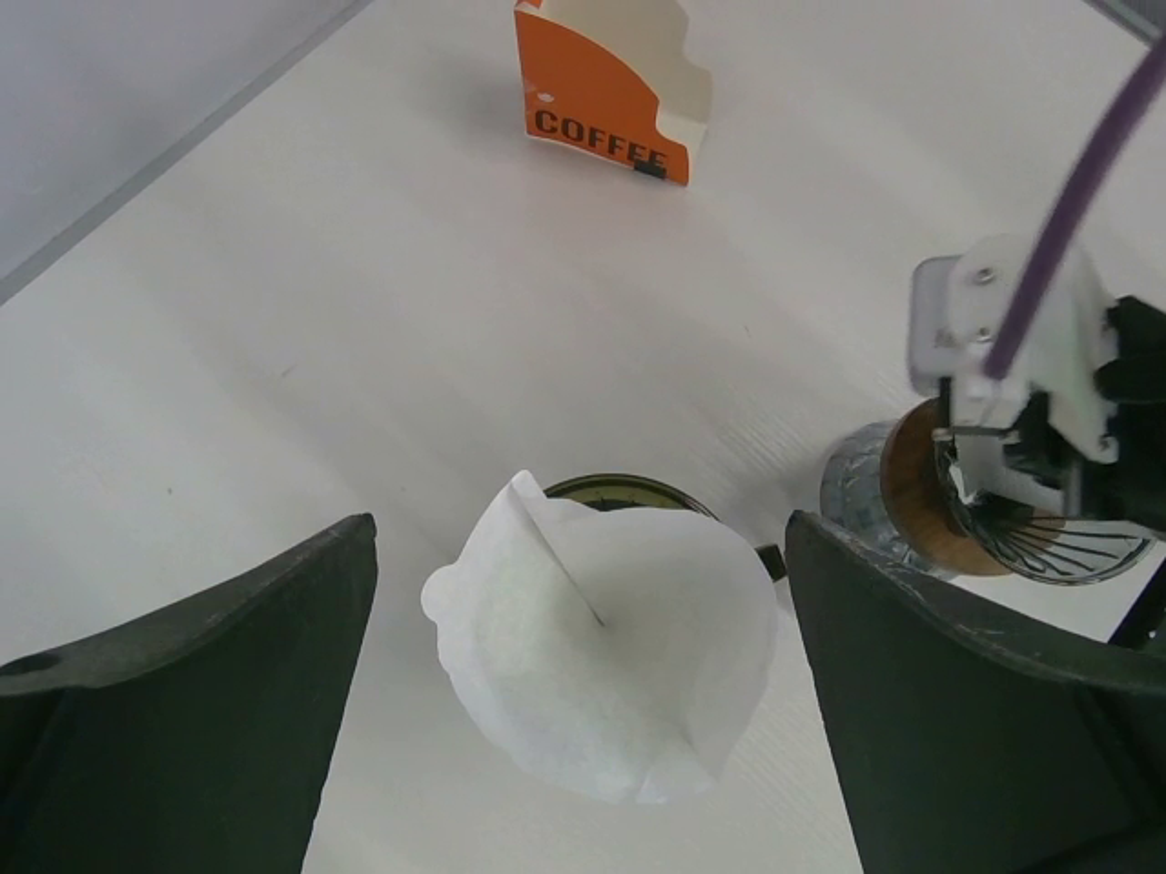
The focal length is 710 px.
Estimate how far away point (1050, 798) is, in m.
0.065
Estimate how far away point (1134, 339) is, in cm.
23.2
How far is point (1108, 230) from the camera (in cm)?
53.1
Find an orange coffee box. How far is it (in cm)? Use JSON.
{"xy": [602, 91], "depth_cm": 44.9}
